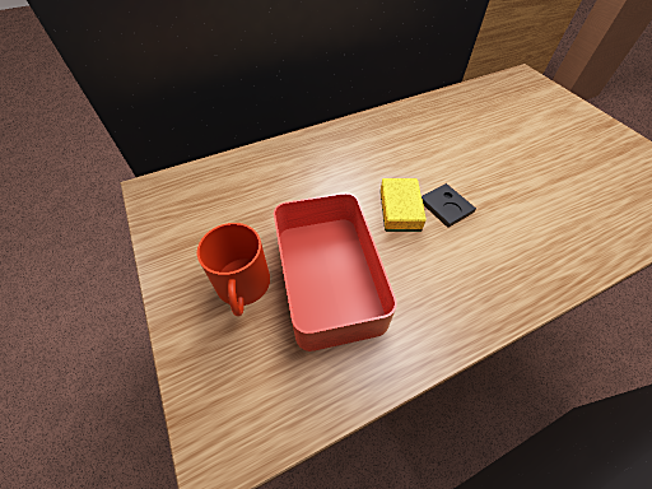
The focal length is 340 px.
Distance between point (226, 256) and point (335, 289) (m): 0.182 m
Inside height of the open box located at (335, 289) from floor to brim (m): 0.067 m
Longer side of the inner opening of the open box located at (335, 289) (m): 0.219 m
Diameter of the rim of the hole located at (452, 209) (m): 0.034 m
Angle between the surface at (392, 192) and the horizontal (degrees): 0°
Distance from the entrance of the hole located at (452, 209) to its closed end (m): 0.004 m
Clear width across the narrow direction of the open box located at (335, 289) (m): 0.134 m
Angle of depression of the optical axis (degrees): 55°
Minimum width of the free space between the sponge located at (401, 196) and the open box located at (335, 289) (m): 0.048 m
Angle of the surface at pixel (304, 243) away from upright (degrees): 90°
